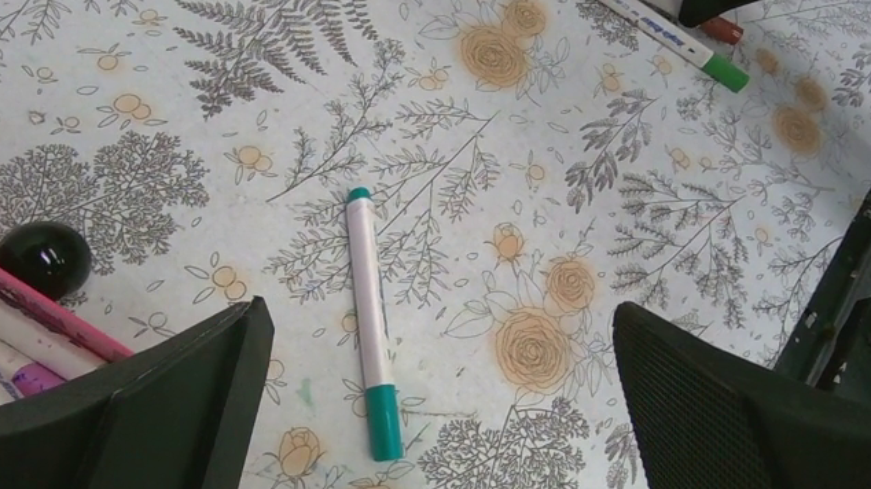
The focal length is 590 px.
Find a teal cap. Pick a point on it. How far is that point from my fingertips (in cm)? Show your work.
Where the fingertips would meet: pixel (437, 309), depth ≈ 14.9 cm
Teal cap: pixel (383, 425), depth ≈ 24.5 cm
Forward = object depth − fingertip depth = 24.5 − 14.9 = 9.6 cm
Right of the fingertips ≈ -2.4 cm
Down from the fingertips ≈ 6.1 cm
Straight-line distance = √(forward² + right² + down²) = √(9.6² + (-2.4)² + 6.1²) = 11.6 cm
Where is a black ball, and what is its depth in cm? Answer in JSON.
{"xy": [44, 258], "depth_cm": 20.9}
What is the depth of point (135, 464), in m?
0.085
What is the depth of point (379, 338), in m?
0.256
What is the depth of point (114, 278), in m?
0.244
